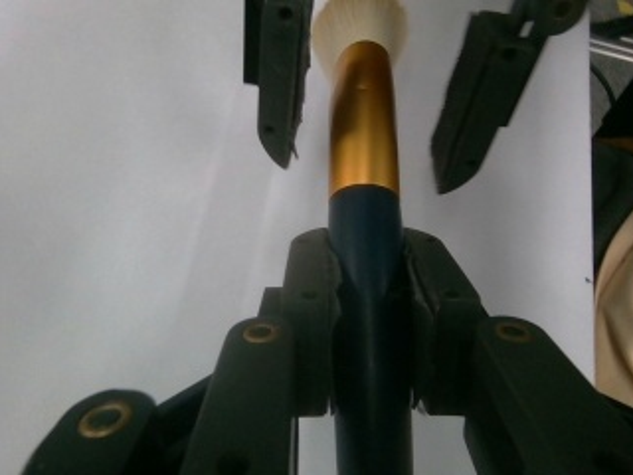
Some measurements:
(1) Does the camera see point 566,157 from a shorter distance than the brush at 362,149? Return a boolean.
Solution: false
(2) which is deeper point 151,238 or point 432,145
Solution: point 151,238
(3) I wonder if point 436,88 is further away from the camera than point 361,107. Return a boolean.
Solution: true
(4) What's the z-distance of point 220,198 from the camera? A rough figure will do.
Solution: 164 mm
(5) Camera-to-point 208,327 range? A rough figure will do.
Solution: 147 mm
